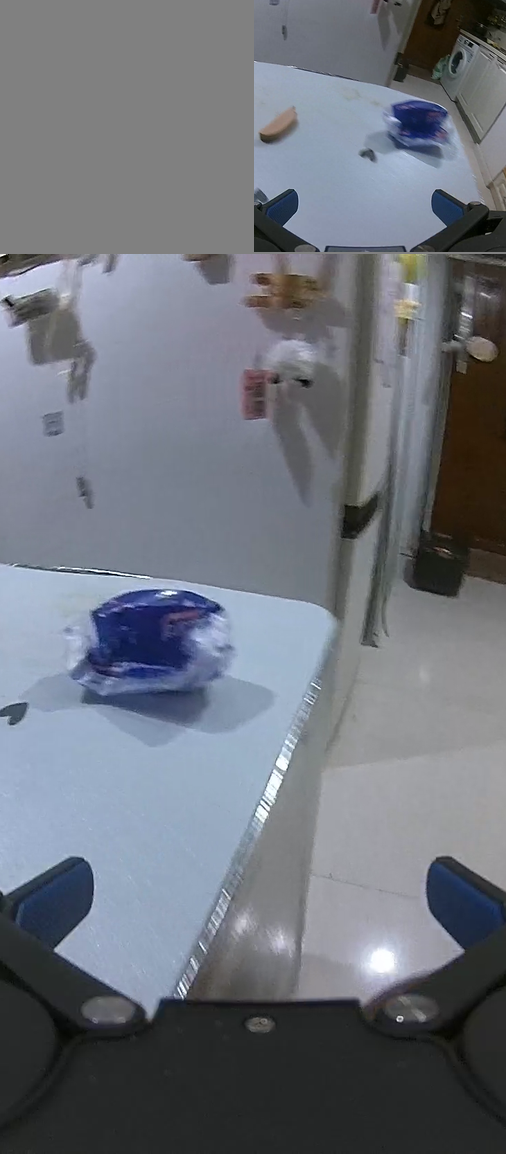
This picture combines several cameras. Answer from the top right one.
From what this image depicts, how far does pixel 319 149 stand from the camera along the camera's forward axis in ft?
0.963

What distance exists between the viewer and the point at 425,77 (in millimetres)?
2925

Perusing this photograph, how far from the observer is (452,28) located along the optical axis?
2676 millimetres

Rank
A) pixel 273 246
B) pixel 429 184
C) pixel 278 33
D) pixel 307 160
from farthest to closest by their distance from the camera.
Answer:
pixel 278 33, pixel 429 184, pixel 307 160, pixel 273 246

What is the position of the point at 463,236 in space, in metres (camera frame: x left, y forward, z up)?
(-0.034, 0.067, -0.042)

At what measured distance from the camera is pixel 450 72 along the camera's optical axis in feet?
8.546

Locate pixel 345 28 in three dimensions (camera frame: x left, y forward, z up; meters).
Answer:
(0.156, 0.882, 0.470)

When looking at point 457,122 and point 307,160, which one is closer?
point 307,160

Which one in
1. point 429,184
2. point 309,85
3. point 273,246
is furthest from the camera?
point 309,85

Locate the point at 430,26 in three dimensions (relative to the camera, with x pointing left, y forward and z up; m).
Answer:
(-0.766, 2.683, 1.482)

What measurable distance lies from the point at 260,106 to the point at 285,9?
75.8 centimetres

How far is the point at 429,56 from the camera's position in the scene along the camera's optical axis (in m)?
2.970

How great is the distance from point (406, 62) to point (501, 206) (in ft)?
6.490

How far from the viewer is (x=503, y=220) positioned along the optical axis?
2.78 inches

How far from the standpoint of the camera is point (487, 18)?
2505 millimetres

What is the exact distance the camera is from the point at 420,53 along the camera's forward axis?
2955 mm

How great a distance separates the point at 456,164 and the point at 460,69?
91.85 inches

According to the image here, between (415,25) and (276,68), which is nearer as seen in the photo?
(276,68)

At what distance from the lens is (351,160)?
0.973ft

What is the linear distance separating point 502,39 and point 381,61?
2270mm

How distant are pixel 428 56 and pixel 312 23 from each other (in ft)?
8.006

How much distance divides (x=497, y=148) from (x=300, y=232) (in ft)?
5.479
